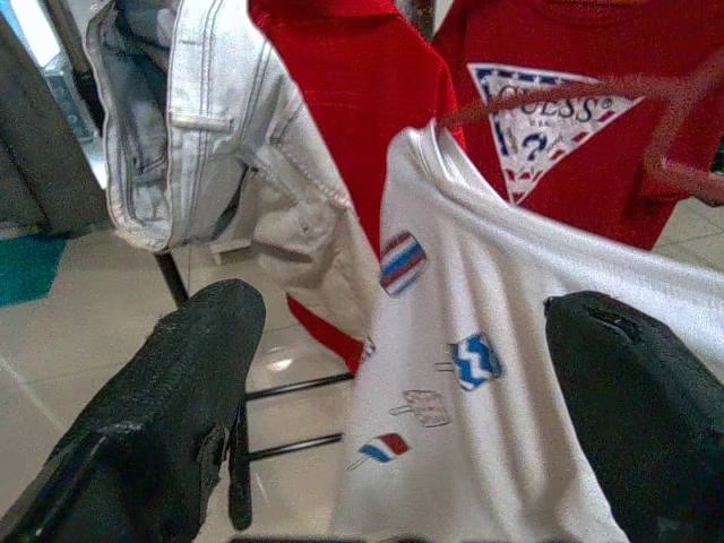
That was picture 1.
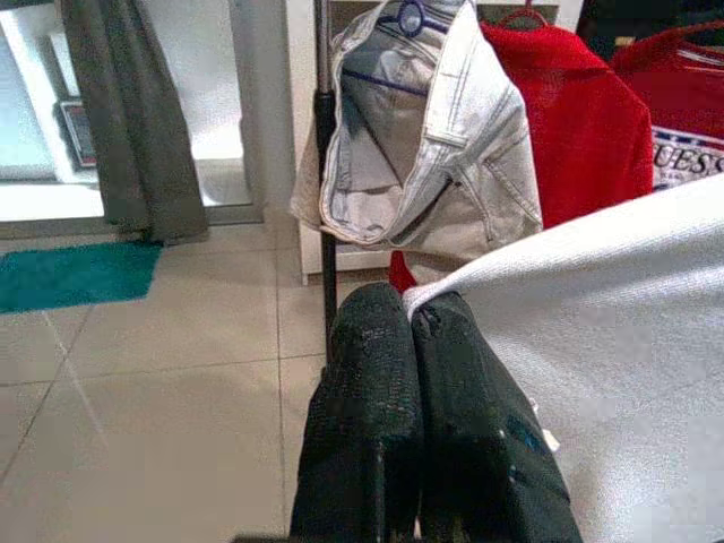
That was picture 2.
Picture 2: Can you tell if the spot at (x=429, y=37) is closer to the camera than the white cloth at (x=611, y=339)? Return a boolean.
false
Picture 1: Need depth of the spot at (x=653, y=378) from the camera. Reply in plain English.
The distance between the lens and the spot at (x=653, y=378) is 2.7 inches.
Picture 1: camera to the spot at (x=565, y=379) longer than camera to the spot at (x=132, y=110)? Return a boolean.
false
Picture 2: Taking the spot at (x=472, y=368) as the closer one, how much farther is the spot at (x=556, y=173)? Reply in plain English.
The distance from the camera to the spot at (x=556, y=173) exceeds that to the spot at (x=472, y=368) by 22.2 inches.
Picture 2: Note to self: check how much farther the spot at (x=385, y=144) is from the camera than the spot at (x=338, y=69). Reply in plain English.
From the camera, the spot at (x=385, y=144) is more distant than the spot at (x=338, y=69) by 5.2 inches.
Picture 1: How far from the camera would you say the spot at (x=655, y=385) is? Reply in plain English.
The camera is separated from the spot at (x=655, y=385) by 2.7 inches.
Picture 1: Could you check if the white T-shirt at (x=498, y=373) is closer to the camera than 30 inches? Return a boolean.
true
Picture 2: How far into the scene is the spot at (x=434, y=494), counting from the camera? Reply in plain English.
The distance between the camera and the spot at (x=434, y=494) comes out to 2.4 inches.
